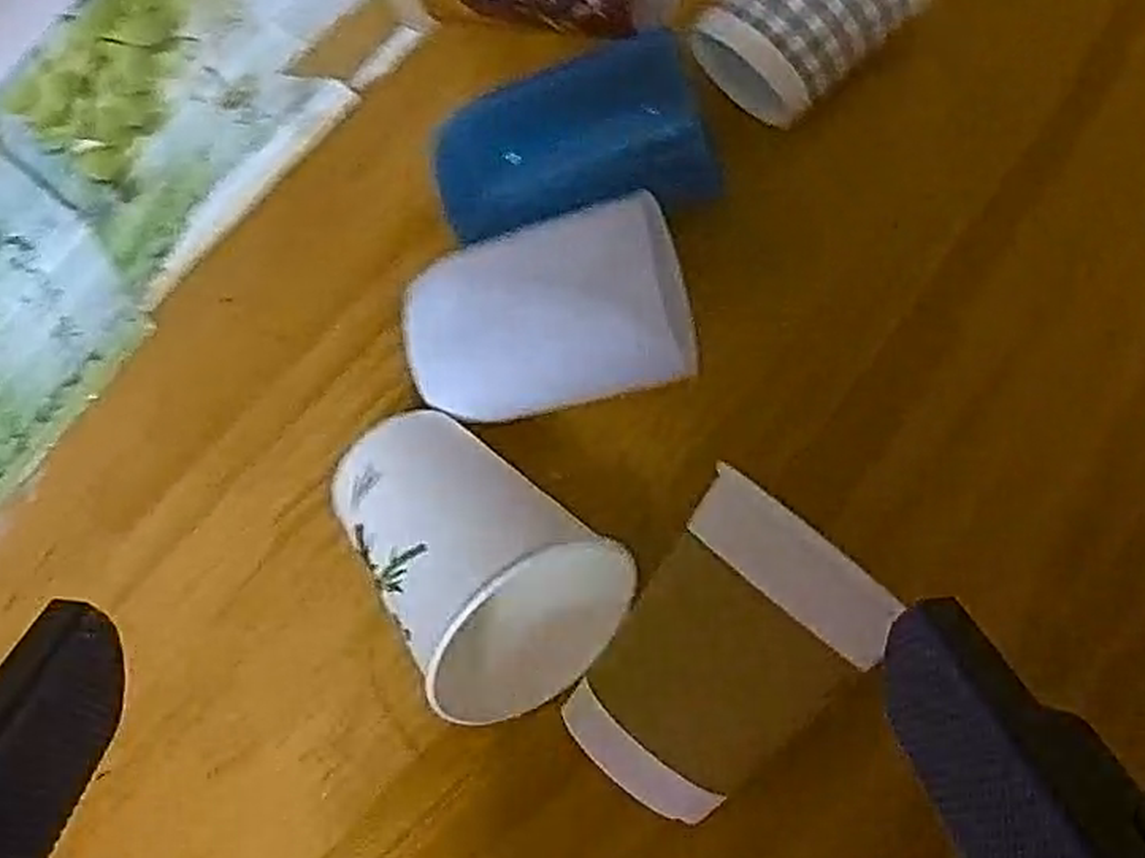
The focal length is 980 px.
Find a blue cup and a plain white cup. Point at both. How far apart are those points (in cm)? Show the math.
Blue cup: pixel (573, 135), depth ≈ 33.9 cm
Plain white cup: pixel (549, 317), depth ≈ 31.2 cm
Gap in the image plane ≈ 6.6 cm
Depth gap = 33.9 - 31.2 = 2.7 cm
Total distance = √(gap in the image plane² + depth gap²) = √(6.6² + 2.7²) = 7.1 cm
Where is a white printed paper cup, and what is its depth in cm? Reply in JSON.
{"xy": [470, 571], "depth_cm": 26.5}
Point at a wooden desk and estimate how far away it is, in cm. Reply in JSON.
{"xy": [969, 294], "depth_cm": 31.1}
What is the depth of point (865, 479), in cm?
29.7
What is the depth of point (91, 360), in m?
0.473
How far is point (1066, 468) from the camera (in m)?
0.271
